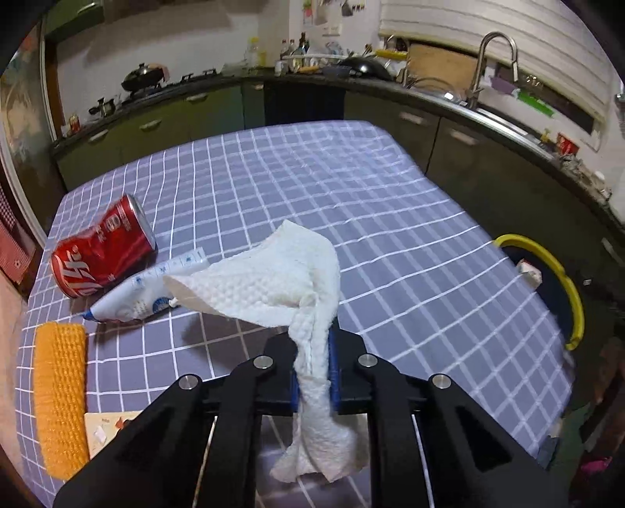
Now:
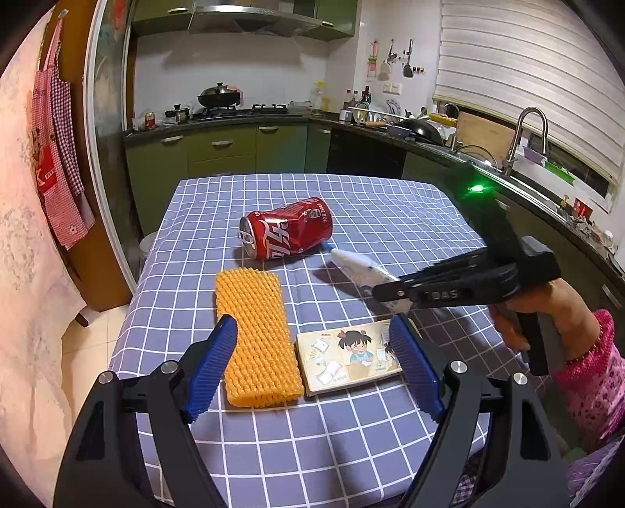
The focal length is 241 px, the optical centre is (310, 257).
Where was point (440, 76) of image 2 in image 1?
[384, 11]
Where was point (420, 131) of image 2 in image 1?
[363, 68]
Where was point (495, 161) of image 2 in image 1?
[457, 92]
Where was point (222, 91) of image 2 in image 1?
[143, 72]
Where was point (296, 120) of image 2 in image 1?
[226, 83]
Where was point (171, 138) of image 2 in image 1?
[96, 136]
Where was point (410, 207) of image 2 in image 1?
[321, 157]
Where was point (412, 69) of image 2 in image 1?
[351, 8]
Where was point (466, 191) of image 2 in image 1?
moved
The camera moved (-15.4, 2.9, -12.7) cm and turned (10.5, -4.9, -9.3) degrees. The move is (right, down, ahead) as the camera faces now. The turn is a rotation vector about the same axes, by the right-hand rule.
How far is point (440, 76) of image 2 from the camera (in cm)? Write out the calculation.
In image 1: (384, 11)
Lens distortion: too large to triangulate
Estimated depth: about 111.8 cm
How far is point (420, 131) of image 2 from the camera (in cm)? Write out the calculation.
In image 1: (363, 68)
Lens distortion: too large to triangulate
Estimated depth: about 111.4 cm
